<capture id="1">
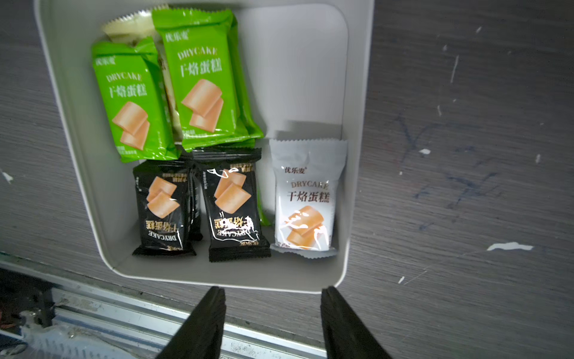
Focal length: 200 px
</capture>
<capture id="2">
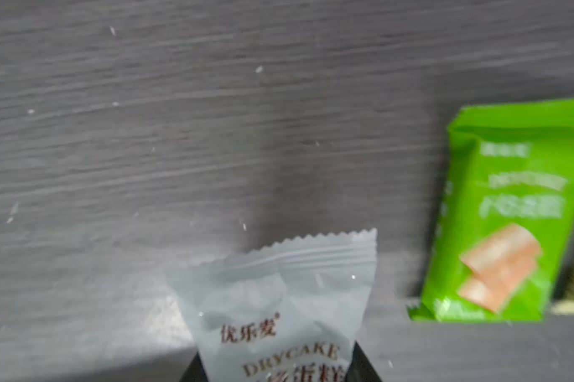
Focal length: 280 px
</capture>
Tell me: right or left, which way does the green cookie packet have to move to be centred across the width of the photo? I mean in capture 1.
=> right
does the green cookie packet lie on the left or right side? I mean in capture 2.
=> right
